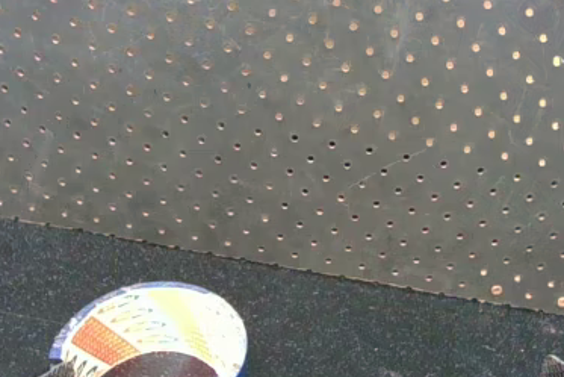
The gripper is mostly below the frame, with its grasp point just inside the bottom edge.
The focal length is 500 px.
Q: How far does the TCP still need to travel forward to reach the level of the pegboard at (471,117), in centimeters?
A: 23.7cm
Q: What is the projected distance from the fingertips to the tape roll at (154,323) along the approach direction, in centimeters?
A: 13.9cm
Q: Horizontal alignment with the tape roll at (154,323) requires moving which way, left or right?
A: Left
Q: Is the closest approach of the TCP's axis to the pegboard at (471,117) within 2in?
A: No
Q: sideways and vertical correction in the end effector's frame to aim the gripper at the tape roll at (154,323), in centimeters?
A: Left by 8.8cm, then down by 11.0cm
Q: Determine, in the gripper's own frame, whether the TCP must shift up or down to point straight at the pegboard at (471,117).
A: Down
